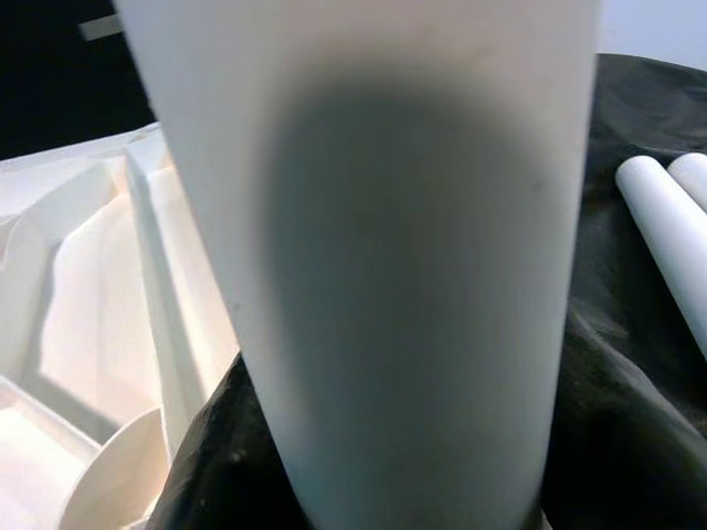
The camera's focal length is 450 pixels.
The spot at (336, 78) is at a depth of 0.043 m.
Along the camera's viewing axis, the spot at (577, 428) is 0.058 m out.
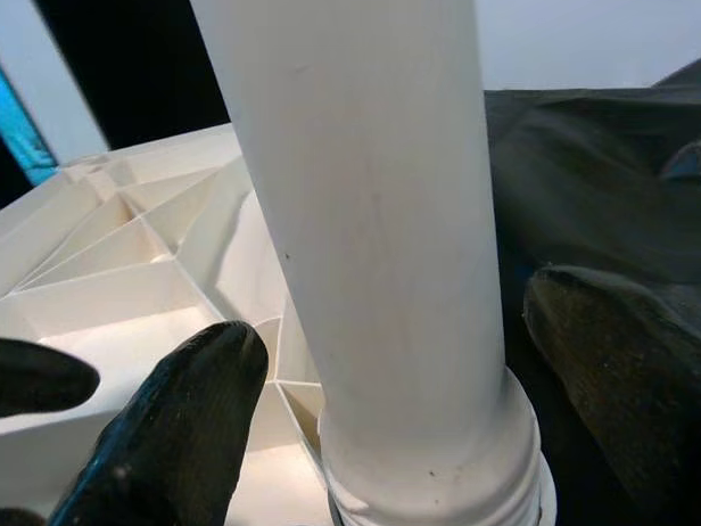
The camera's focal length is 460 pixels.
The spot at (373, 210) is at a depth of 0.061 m.
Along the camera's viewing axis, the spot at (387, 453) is 0.088 m out.
